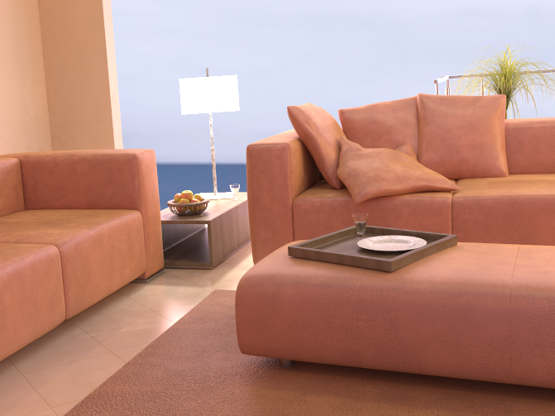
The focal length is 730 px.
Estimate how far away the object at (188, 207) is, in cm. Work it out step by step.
Edge pixels: (167, 202), (210, 202)
Actual size ≈ 23.5 cm
Size in pixels = 210 - 167 = 43 px
Distance = focal length · actual size / size in pixels = 730 · 23.5 / 43 = 399.0 cm
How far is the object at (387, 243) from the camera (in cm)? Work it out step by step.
Edge pixels: (357, 243), (426, 243)
Actual size ≈ 24.7 cm
Size in pixels = 426 - 357 = 69 px
Distance = focal length · actual size / size in pixels = 730 · 24.7 / 69 = 261.3 cm
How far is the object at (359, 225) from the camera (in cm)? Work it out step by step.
Edge pixels: (360, 213), (360, 237)
Actual size ≈ 9.0 cm
Size in pixels = 237 - 213 = 24 px
Distance = focal length · actual size / size in pixels = 730 · 9.0 / 24 = 273.8 cm
